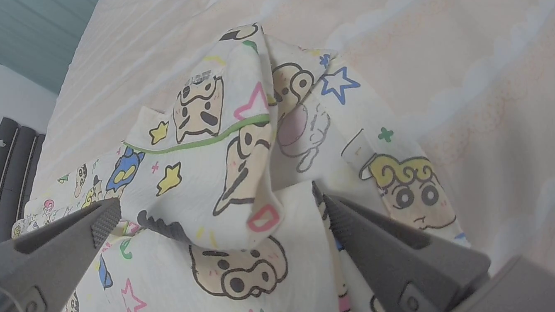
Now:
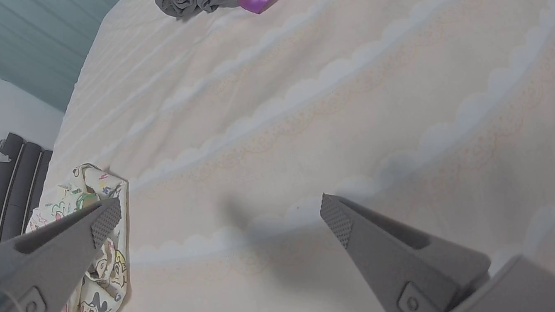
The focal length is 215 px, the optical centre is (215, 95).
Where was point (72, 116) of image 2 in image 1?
[66, 96]
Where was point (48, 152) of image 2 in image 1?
[42, 135]
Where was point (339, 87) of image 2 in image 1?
[339, 53]
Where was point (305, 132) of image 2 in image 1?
[304, 97]
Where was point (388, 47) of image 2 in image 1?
[389, 16]
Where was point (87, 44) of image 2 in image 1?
[82, 27]
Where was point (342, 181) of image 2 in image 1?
[343, 147]
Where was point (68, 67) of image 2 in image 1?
[63, 50]
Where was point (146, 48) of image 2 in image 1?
[142, 24]
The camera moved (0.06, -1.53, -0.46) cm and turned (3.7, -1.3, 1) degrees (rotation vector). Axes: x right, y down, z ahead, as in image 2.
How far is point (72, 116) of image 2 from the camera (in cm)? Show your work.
Same point in image 1: (66, 96)
Lens distortion: too large to triangulate
Depth by eye ≈ 53.9 cm
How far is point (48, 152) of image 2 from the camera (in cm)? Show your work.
Same point in image 1: (42, 135)
Lens distortion: too large to triangulate
Depth by eye ≈ 164.4 cm
